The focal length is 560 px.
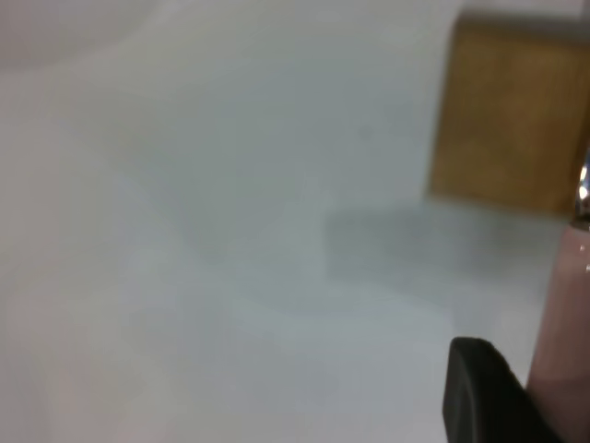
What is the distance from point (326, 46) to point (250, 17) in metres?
0.020

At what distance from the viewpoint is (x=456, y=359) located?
119mm

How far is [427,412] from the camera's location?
179mm

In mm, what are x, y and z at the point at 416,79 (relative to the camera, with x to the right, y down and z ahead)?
(30, -34, 132)

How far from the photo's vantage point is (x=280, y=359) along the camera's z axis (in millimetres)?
187

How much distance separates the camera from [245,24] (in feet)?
0.452

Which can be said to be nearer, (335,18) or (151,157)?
(335,18)

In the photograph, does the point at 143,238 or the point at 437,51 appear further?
the point at 143,238

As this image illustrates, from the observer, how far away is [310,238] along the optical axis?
0.162 m

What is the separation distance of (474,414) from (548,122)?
0.052 metres

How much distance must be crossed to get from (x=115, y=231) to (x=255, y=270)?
0.048 m

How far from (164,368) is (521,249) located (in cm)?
13.0

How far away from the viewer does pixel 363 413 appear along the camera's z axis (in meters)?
0.187

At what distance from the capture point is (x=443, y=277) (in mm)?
155

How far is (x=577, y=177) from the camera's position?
100 mm

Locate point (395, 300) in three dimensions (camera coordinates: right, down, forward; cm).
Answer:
(3.1, 2.2, 16.3)

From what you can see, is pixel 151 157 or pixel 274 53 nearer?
pixel 274 53

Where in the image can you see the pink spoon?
(567, 315)
